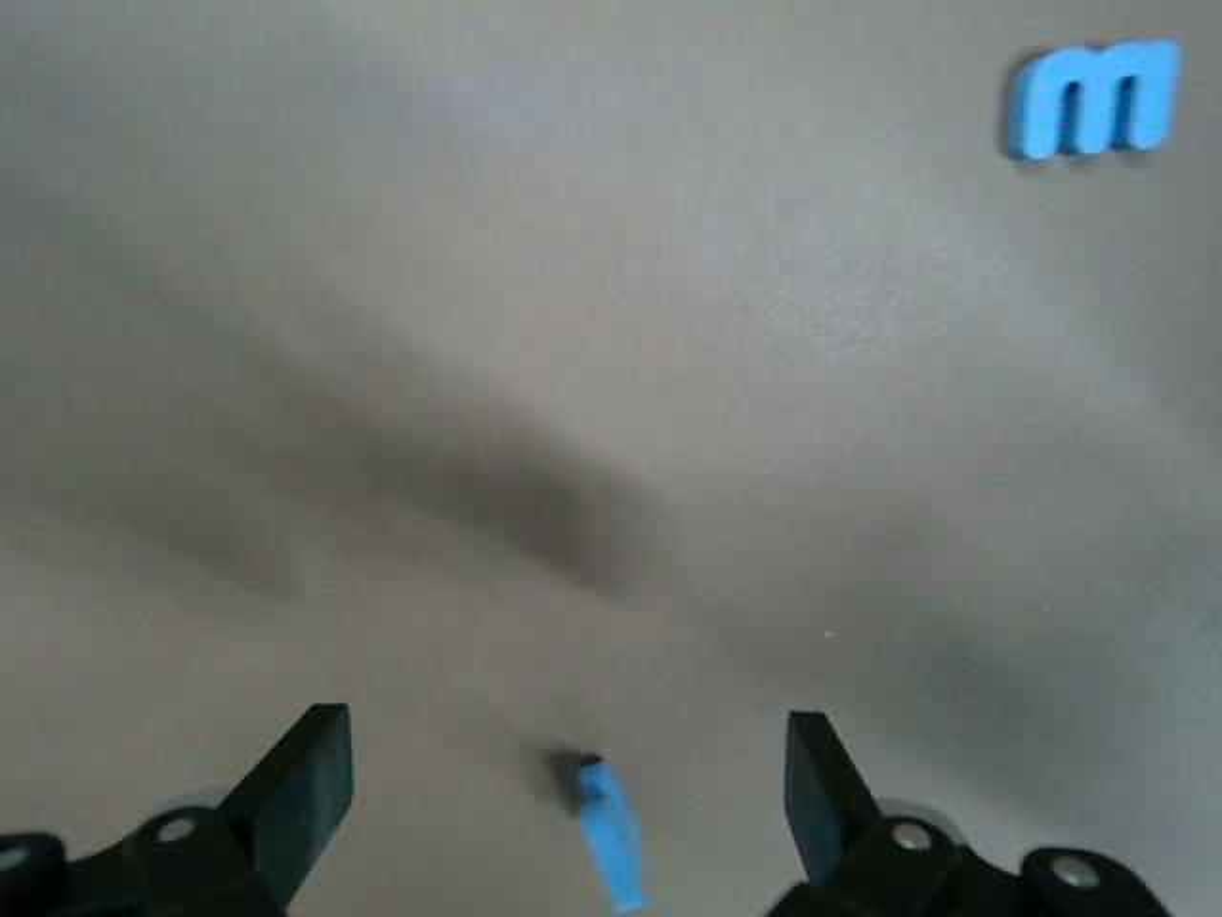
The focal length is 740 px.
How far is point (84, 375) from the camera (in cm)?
18.6
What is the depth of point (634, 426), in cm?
20.3
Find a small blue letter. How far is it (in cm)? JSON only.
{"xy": [1083, 100], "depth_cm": 17.8}
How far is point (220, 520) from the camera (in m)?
0.201
